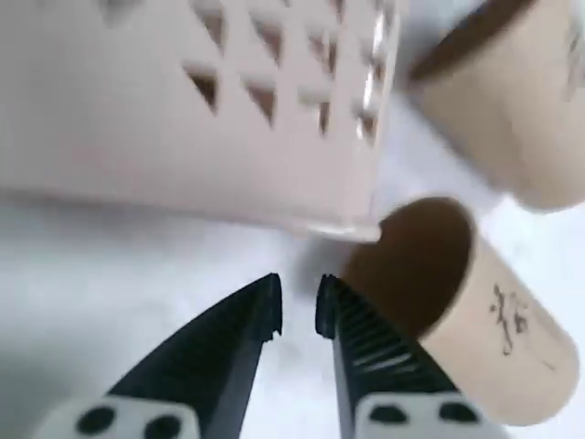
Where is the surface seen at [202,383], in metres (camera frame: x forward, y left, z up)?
(0.085, 0.021, -0.034)

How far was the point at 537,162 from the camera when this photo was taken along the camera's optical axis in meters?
0.177

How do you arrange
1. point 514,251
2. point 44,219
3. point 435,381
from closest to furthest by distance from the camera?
point 435,381
point 44,219
point 514,251

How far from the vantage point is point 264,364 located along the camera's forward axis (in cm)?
19.0

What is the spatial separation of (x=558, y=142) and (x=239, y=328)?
5.92 inches

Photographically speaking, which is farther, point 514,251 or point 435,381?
point 514,251

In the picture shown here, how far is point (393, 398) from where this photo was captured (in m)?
0.079

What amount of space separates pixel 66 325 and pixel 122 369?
0.029 m

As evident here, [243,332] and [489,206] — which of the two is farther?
[489,206]

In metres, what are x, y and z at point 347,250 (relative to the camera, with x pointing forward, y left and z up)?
(0.202, -0.022, -0.015)

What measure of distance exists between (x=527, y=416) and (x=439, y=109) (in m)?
0.140

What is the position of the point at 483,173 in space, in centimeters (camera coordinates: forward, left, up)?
(22.9, -9.9, 2.6)

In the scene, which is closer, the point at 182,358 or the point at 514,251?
the point at 182,358

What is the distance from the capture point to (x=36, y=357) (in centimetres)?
16.4

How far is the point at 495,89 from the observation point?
0.160 metres

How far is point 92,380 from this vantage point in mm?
169

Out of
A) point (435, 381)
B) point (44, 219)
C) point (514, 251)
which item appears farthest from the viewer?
point (514, 251)

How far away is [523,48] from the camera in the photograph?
0.150 meters

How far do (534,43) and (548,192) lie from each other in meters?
0.069

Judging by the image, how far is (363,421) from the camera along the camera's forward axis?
2.86 inches

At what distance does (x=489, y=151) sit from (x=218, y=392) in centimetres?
15.7

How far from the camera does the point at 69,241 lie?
0.170 meters

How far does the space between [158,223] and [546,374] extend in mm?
171
